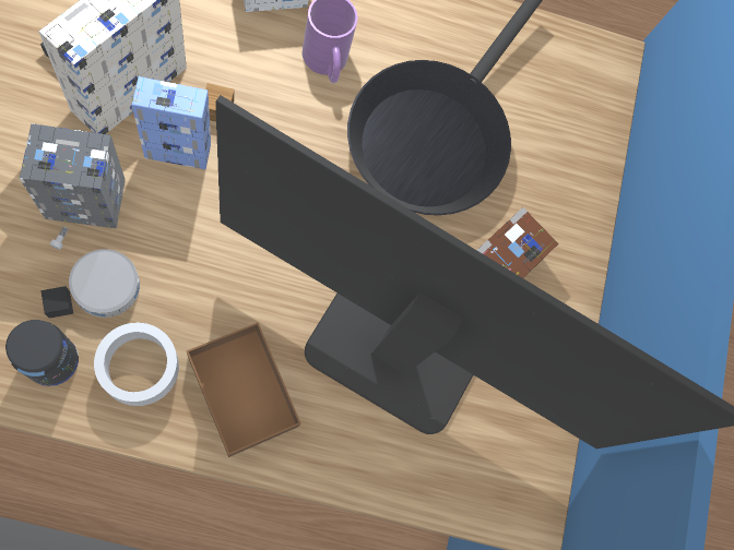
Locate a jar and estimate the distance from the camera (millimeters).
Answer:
(42, 353), 1027 millimeters

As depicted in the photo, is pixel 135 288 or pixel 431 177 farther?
pixel 431 177

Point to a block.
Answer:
[57,301]

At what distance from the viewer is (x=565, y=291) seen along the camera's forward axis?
1.26 m

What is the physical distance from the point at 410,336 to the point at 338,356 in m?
0.19

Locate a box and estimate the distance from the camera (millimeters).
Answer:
[73,176], 1046 millimeters

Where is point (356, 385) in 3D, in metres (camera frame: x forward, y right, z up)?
(1.175, -0.014, -0.149)

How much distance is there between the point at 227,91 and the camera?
1.23 m

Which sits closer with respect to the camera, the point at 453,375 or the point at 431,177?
the point at 453,375

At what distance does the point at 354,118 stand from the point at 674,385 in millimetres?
632

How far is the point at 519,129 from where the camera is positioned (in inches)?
52.05

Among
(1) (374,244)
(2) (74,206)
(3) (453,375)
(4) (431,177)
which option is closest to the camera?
(1) (374,244)

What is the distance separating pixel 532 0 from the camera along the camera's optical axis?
129.9 centimetres

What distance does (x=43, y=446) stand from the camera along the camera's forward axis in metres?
1.71

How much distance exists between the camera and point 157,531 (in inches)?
67.05

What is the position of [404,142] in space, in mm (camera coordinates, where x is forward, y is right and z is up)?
(1284, 55, 195)

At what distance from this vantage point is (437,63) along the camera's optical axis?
1.28 metres

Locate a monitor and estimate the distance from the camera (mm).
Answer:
[446, 298], 917 mm

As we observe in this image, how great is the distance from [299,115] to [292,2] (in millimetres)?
174

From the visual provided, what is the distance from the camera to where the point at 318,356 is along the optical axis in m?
1.18

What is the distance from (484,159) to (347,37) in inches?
10.59
